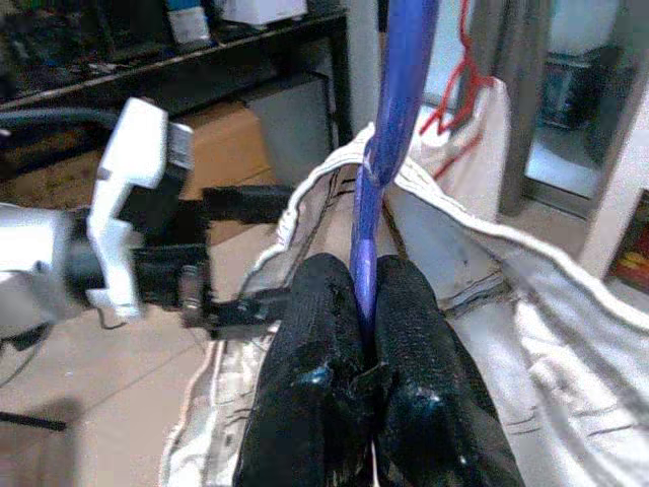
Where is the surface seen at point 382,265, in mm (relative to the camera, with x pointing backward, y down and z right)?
(-86, 5, 12)

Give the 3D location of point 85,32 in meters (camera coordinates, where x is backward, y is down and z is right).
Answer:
(-1.071, -0.539, -0.621)

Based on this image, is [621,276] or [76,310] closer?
[76,310]

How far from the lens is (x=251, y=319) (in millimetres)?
206

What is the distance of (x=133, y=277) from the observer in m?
0.21

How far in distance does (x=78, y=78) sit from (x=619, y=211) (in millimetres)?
1308

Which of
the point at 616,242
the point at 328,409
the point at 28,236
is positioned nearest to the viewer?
the point at 328,409

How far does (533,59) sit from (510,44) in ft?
0.23

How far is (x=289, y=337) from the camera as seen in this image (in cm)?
6.7

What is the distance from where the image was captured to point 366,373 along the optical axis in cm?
6.2

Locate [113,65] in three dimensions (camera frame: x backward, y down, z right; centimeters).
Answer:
(-105.9, -45.0, -54.4)

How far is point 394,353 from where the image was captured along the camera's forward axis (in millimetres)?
64

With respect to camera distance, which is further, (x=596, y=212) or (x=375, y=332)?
(x=596, y=212)

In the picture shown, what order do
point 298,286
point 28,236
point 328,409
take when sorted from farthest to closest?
point 28,236 → point 298,286 → point 328,409

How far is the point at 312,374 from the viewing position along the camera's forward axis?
0.06 metres

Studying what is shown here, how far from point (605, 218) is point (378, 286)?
1045mm

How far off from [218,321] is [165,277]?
0.04m

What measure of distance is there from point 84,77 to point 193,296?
41.74 inches

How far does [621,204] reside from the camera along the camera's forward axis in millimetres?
899

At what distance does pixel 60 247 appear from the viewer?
203 mm

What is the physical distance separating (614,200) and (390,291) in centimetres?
104.0

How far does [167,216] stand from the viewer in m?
0.19

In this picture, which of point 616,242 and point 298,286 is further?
point 616,242
